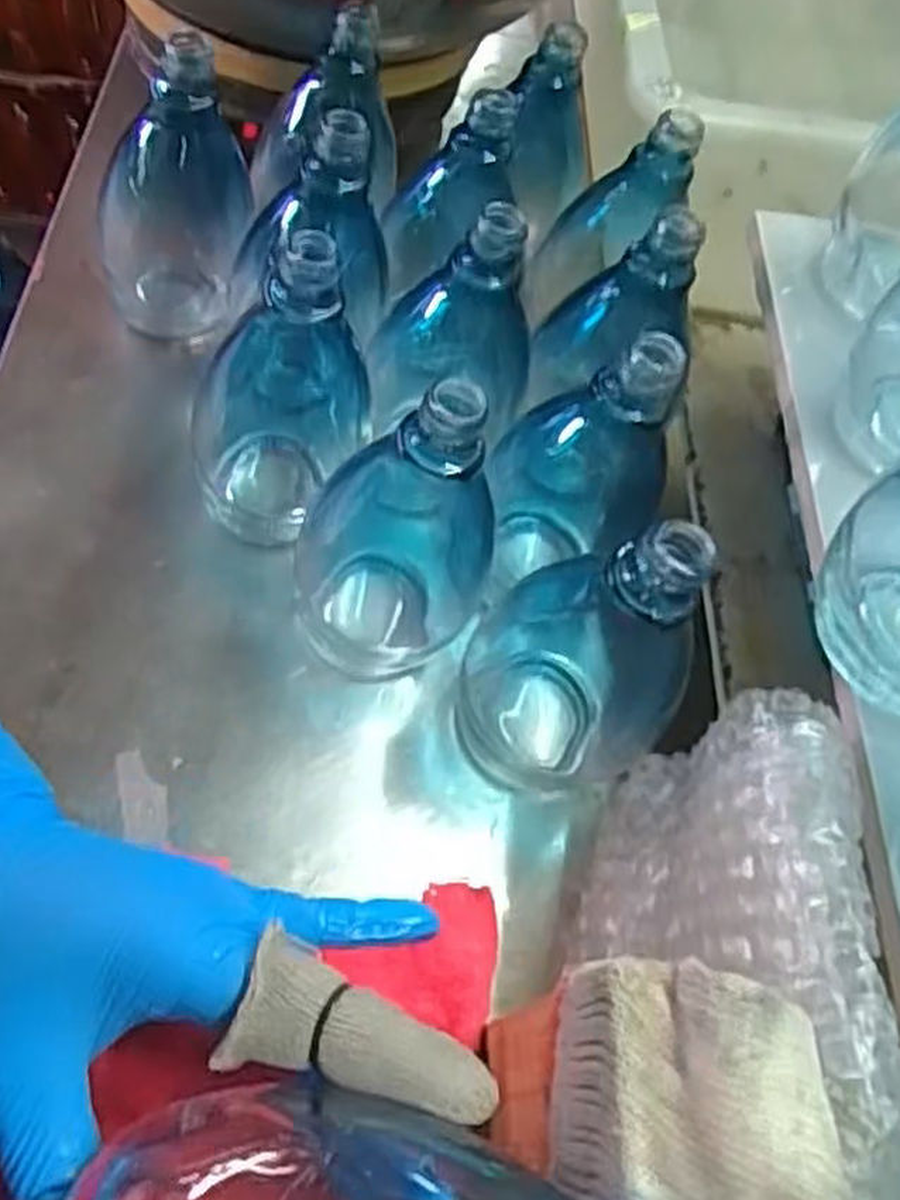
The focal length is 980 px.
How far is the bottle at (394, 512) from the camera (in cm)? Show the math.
Opposite edges: (425, 393), (425, 662)
Real size ≈ 10.1 cm
Size in pixels = 662 - 393 = 269 px
Depth = focal length * real size / size in pixels = 980 * 10.1 / 269 = 36.8 cm
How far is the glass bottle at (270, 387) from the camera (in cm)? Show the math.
Opposite edges: (340, 267), (204, 501)
Real size ≈ 11.1 cm
Size in pixels = sqrt((340 - 204)^2 + (501 - 267)^2) = 271 px
Depth = focal length * real size / size in pixels = 980 * 11.1 / 271 = 40.1 cm
